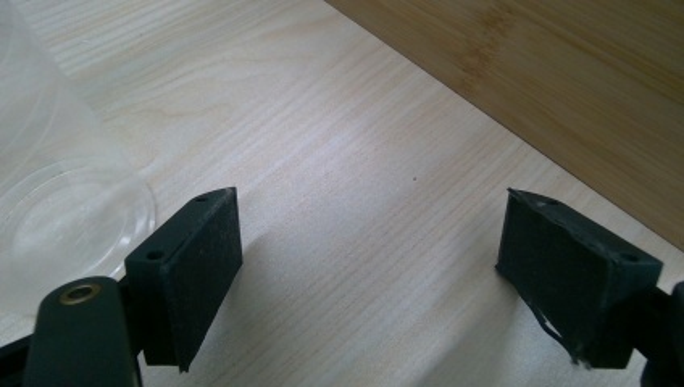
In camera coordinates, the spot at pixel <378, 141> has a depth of 4.9 in.
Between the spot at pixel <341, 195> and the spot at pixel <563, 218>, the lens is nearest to the spot at pixel <563, 218>.
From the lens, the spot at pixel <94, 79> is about 5.5 in away.
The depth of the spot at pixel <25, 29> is 6.1 in.
